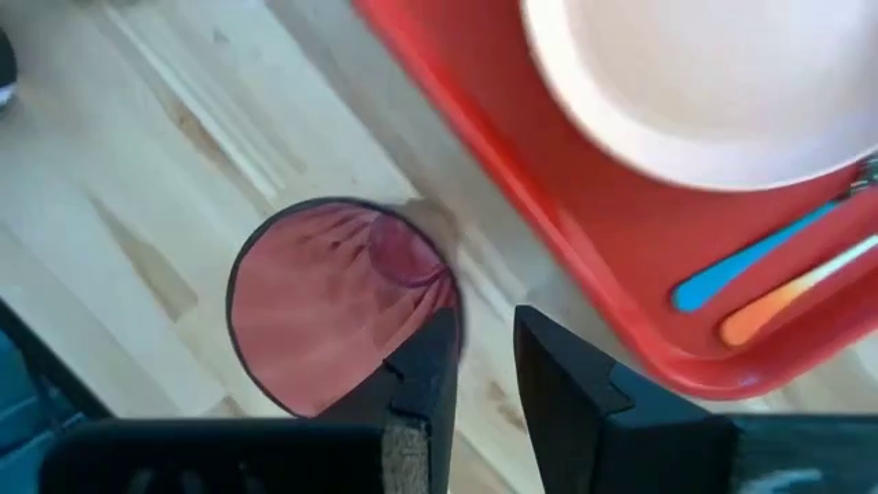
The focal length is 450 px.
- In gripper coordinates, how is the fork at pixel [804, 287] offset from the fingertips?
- right by 226 mm, down by 72 mm and forward by 170 mm
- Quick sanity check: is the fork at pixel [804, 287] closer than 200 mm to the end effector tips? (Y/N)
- N
